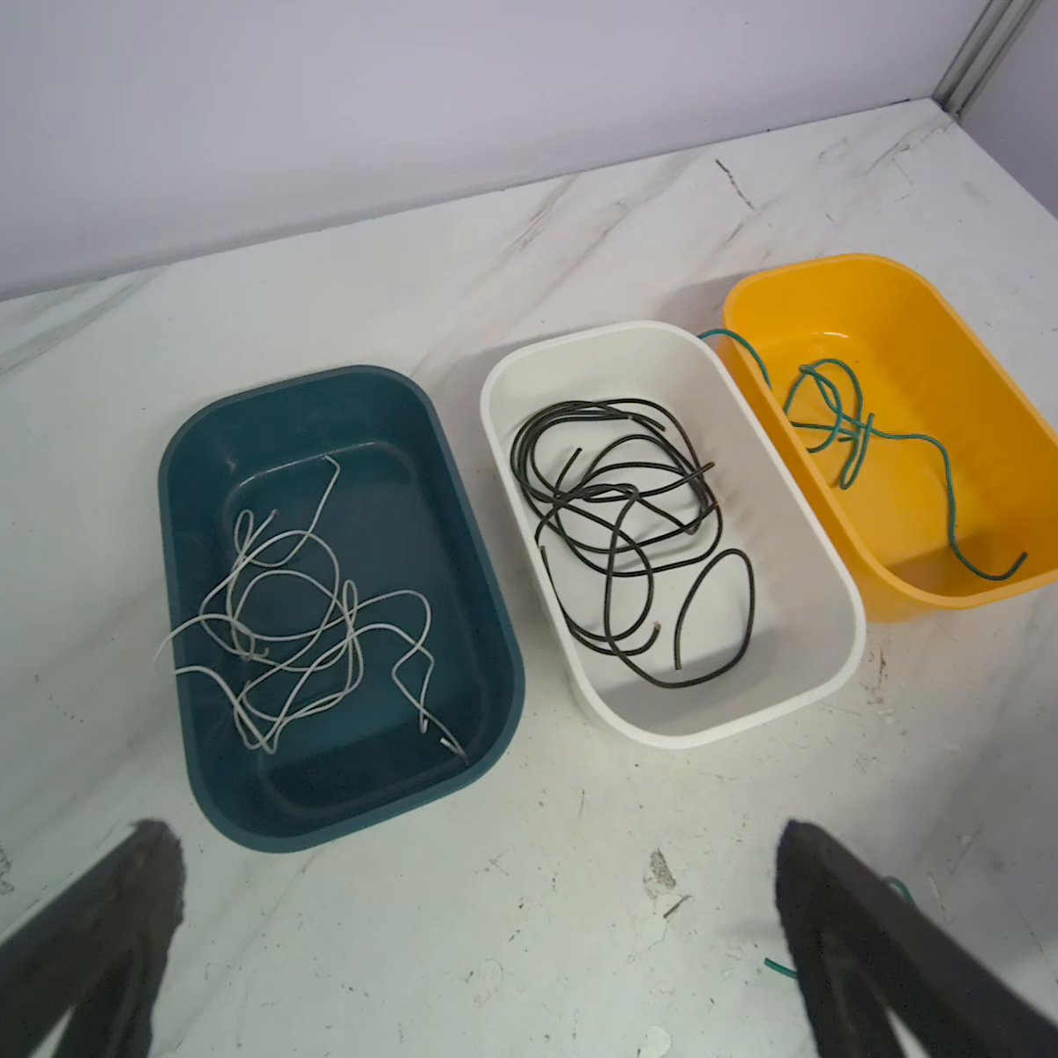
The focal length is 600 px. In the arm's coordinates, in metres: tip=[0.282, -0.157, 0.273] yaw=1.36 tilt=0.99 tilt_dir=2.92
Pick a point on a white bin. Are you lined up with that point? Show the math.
White bin: at (644, 358)
Where the gripper would land if lowered straight down: (472, 884)
Error right in the image ≈ 0.121 m
Error up in the image ≈ 0.297 m
Image right, in the arm's axes = (cos(yaw), sin(yaw)) = (cos(1.36), sin(1.36)) = (0.209, 0.978)
Image up, in the arm's axes = (-sin(yaw), cos(yaw)) = (-0.978, 0.209)
Move = error right × image right + error up × image up = 0.121 × (0.209, 0.978) + 0.297 × (-0.978, 0.209) = (-0.265, 0.180) m
Goal = tip + move = (0.282, -0.157) + (-0.265, 0.180) = (0.017, 0.023) m
Distance to move = √((-0.265)² + 0.180²) = 0.320 m
Lined up (within 0.02 m)? 0.320 ≥ 0.02, so no
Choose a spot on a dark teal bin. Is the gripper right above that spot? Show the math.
Dark teal bin: at (355, 769)
Where the gripper would land if lowered straight down: (472, 884)
Error right in the image ≈ -0.064 m
Error up in the image ≈ 0.053 m
Image right, in the arm's axes = (cos(yaw), sin(yaw)) = (cos(1.36), sin(1.36)) = (0.209, 0.978)
Image up, in the arm's axes = (-sin(yaw), cos(yaw)) = (-0.978, 0.209)
Move = error right × image right + error up × image up = -0.064 × (0.209, 0.978) + 0.053 × (-0.978, 0.209) = (-0.065, -0.052) m
Goal = tip + move = (0.282, -0.157) + (-0.065, -0.052) = (0.217, -0.209) m
Distance to move = √((-0.065)² + (-0.052)²) = 0.083 m
Lined up (within 0.02 m)? 0.083 ≥ 0.02, so no
